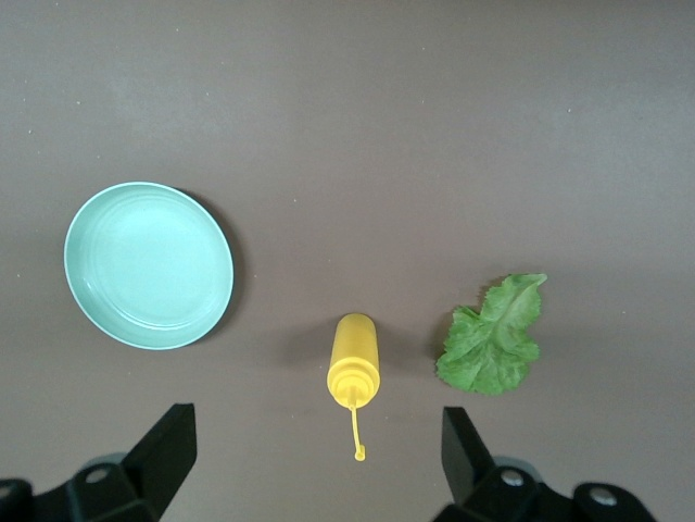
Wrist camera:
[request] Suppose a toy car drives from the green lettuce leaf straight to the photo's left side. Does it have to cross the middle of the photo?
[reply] Yes.
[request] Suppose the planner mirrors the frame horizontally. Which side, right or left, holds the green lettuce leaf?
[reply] Left.
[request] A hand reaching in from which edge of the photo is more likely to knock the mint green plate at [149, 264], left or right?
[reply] Left.
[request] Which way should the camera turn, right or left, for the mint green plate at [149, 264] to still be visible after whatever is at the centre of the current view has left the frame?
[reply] Left.
